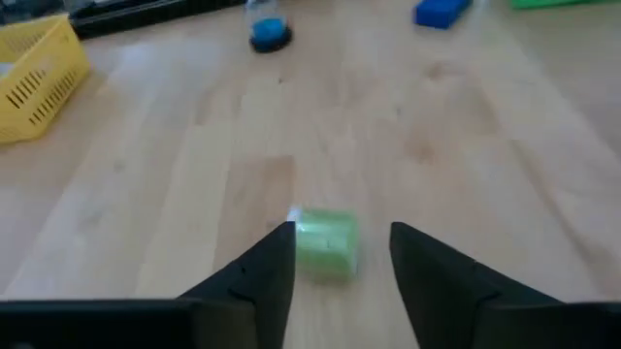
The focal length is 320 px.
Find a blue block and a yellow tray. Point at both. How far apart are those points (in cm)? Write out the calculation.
Blue block: at (442, 14), depth ≈ 27.3 cm
Yellow tray: at (42, 51), depth ≈ 30.2 cm
Offset in the image plane ≈ 37.8 cm
Depth offset = 30.2 - 27.3 = 2.9 cm
Straight-line distance = sqrt(offset in the image plane^2 + depth offset^2) = sqrt(37.8^2 + 2.9^2) = 37.9 cm
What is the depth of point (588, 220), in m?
0.152
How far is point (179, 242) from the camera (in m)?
0.192
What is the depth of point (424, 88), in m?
0.235
